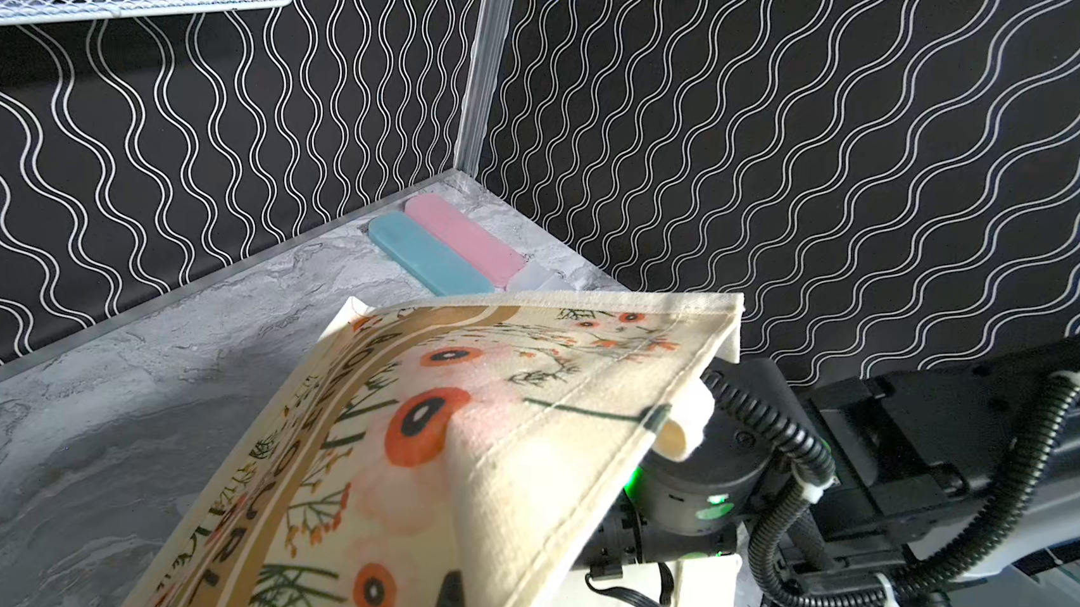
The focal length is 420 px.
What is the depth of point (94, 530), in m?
0.36
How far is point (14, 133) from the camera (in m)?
0.35
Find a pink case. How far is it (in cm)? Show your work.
Position in the image: (498, 262)
Edge pixels: (416, 196), (513, 275)
Size in pixels = sqrt((513 - 416)^2 + (275 - 196)^2) = 125 px
Real size ≈ 21.2 cm
Depth = focal length * real size / size in pixels = 420 * 21.2 / 125 = 71.2 cm
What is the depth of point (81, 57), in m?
0.36
